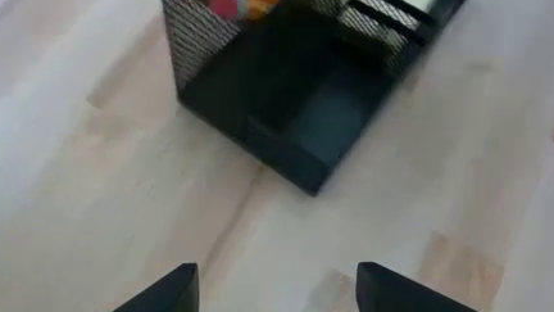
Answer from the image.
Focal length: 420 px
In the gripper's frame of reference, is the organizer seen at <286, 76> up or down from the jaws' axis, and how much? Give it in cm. 4.4 up
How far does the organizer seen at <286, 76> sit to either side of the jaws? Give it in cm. 1.8 to the right
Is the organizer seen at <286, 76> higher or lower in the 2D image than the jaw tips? higher
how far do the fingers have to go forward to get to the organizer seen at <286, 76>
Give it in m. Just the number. 0.180
